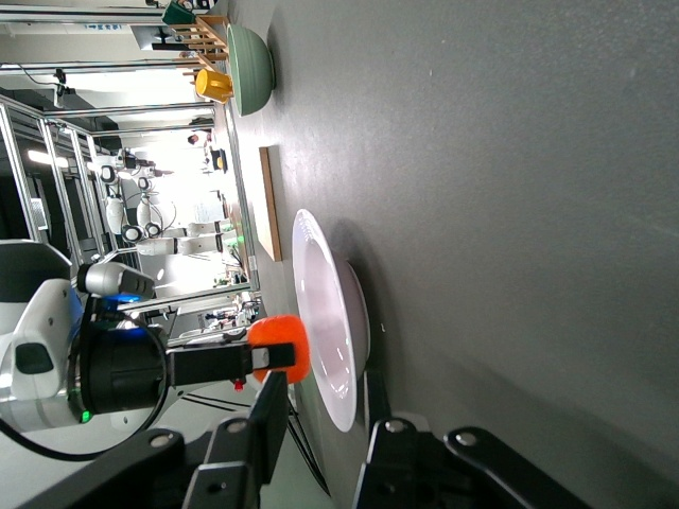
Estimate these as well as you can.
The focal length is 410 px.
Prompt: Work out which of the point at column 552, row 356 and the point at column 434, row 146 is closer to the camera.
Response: point at column 552, row 356

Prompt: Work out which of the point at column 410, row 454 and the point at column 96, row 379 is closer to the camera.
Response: point at column 410, row 454

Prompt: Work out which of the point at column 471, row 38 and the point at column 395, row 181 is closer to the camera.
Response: point at column 471, row 38

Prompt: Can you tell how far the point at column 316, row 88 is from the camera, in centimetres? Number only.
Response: 41.5

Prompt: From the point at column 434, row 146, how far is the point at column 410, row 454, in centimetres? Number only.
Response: 16.1

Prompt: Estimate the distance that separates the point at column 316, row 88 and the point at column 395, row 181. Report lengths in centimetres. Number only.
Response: 19.7

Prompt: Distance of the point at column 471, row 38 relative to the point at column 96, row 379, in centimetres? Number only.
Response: 36.0

